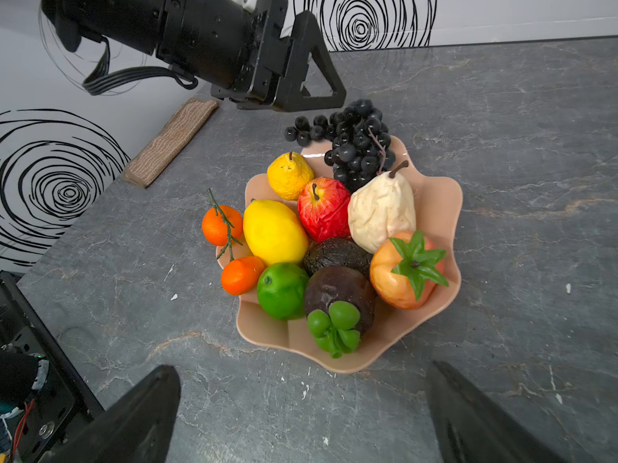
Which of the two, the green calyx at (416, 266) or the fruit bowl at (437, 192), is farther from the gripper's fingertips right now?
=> The fruit bowl
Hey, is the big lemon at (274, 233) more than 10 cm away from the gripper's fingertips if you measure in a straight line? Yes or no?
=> Yes
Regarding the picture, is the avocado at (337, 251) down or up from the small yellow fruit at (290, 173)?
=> Down
